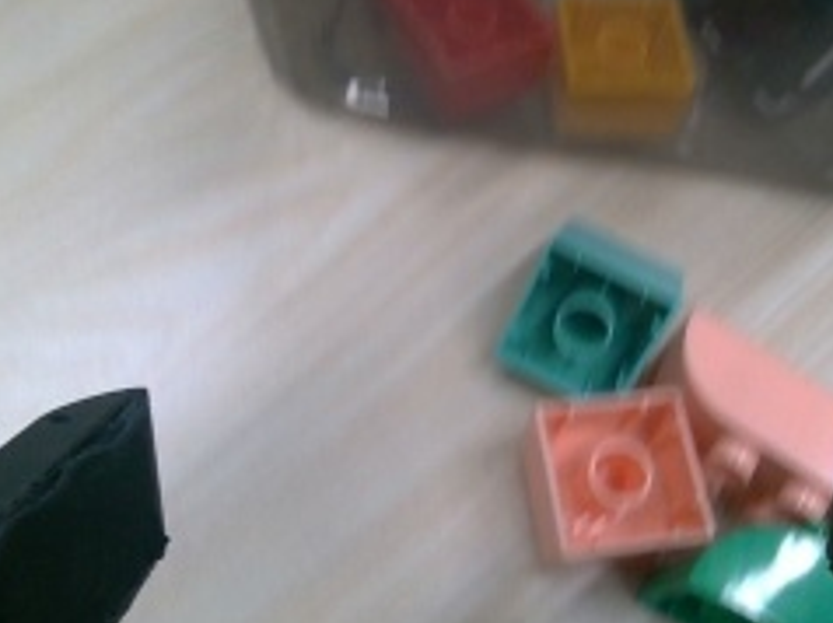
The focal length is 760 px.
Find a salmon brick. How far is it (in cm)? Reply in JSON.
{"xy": [621, 477], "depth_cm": 16.0}
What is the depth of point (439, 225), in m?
0.20
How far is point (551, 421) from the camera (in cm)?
16.0
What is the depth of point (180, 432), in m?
0.18
